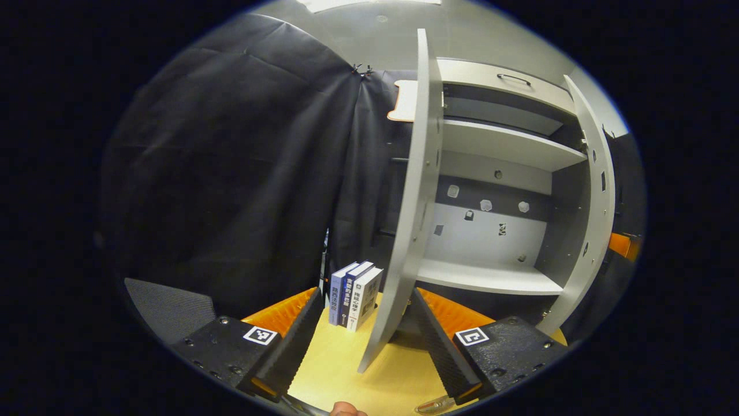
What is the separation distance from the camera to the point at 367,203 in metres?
0.84

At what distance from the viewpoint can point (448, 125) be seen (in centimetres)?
40.3

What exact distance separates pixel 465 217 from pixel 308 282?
28.21 inches

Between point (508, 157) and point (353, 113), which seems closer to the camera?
point (508, 157)

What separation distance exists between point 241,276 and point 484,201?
0.89 meters

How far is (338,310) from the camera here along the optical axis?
0.54 meters

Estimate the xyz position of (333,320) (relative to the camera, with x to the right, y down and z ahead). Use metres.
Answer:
(-0.125, 0.447, 0.544)

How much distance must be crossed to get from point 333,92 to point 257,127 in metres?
0.43

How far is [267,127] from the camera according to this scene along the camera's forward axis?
1.551 ft

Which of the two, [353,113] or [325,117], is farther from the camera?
[353,113]

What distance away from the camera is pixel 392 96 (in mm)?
763

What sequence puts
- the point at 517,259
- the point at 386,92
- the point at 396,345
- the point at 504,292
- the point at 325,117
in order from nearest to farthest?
1. the point at 504,292
2. the point at 396,345
3. the point at 517,259
4. the point at 325,117
5. the point at 386,92

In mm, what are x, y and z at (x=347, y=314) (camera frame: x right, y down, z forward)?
(-71, 397, 530)

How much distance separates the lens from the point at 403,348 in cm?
41.7

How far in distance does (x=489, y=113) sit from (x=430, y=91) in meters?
0.49

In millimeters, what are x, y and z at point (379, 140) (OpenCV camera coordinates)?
(50, -375, 809)

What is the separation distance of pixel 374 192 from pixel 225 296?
2.552 ft

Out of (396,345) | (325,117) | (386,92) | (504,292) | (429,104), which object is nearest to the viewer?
(429,104)

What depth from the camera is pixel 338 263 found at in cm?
83.6

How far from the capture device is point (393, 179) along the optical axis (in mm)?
803

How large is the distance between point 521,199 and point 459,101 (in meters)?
0.45

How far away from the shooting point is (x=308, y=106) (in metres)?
0.58

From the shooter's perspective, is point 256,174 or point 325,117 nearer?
point 256,174
